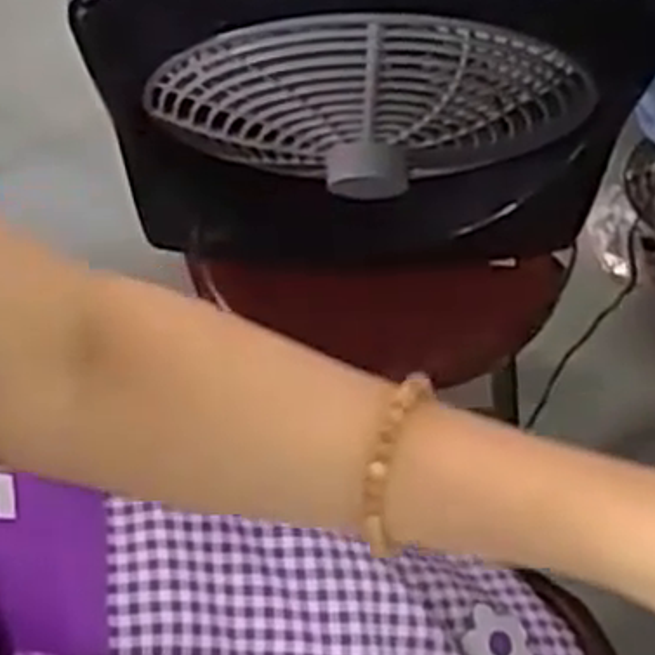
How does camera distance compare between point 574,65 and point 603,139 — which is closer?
point 574,65

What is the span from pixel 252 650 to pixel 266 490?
17.9 cm

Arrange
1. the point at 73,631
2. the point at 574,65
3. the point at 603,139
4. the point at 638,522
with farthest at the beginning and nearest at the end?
the point at 603,139 → the point at 574,65 → the point at 73,631 → the point at 638,522

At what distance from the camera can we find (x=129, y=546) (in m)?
0.530

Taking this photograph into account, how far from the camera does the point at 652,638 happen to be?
1.192 meters

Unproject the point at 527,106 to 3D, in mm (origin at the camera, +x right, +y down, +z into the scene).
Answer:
(110, -122, 647)

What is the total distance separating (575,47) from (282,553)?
0.289 meters

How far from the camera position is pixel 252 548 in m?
0.545

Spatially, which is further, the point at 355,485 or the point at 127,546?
the point at 127,546

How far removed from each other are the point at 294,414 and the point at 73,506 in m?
0.188

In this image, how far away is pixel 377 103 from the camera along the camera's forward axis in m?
0.620

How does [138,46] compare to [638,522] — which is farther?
[138,46]

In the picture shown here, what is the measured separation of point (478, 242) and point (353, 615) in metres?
0.333

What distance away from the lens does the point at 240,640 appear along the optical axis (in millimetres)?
536

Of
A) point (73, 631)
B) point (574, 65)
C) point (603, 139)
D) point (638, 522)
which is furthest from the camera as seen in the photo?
point (603, 139)

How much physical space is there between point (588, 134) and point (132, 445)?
408mm

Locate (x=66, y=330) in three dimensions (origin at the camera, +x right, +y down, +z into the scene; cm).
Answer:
(-8.2, 0.1, 37.2)

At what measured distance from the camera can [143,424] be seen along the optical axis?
378 millimetres

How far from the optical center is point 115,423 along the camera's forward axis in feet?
1.240

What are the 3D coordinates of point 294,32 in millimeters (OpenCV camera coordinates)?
(-16, -143, 564)

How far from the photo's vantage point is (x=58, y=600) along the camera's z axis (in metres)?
0.510

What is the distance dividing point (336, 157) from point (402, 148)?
3.8 cm

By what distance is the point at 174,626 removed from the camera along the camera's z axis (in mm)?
527
